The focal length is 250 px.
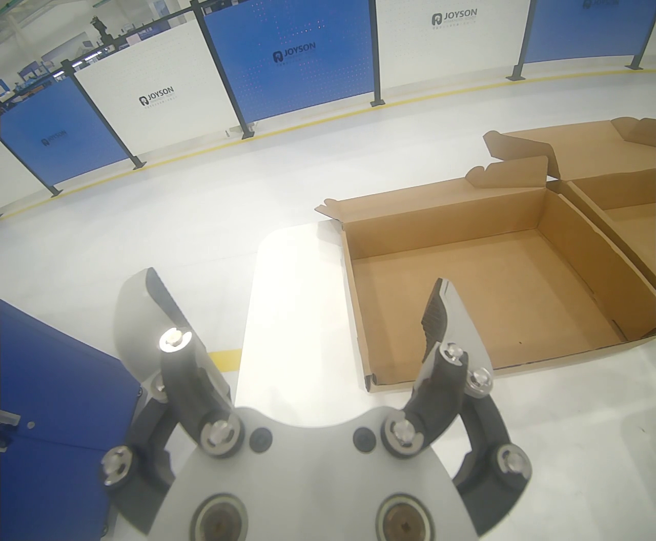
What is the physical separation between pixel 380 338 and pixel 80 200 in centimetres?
389.2

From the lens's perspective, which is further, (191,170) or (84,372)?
(191,170)

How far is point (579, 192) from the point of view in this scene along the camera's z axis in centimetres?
31.3

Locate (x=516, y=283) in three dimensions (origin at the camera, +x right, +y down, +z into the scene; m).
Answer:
(0.272, 0.017, 0.326)

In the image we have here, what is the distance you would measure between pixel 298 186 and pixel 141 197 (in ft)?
5.524

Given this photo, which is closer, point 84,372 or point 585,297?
point 585,297

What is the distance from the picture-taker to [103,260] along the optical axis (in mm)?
1841

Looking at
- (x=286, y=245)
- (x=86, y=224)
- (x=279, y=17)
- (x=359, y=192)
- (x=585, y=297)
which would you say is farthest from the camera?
(x=86, y=224)

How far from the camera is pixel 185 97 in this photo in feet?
8.190

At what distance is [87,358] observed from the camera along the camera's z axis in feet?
2.776

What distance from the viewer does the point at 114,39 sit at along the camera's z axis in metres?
2.126

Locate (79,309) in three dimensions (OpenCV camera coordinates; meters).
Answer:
(-1.592, 0.257, 1.545)

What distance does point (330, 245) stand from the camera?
45.1cm

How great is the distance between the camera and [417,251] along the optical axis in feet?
1.302

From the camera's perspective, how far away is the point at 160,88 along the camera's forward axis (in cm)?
239.8

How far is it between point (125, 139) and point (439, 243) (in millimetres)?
3764

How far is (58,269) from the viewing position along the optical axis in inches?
75.03

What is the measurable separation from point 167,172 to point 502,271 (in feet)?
10.400

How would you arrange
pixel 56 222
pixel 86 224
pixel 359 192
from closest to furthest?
1. pixel 359 192
2. pixel 86 224
3. pixel 56 222

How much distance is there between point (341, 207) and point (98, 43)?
369.0 centimetres

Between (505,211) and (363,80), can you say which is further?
(363,80)

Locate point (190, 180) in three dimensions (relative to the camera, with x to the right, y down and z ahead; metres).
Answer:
(-1.269, -0.901, 2.393)

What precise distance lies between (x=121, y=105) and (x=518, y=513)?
382.5 cm
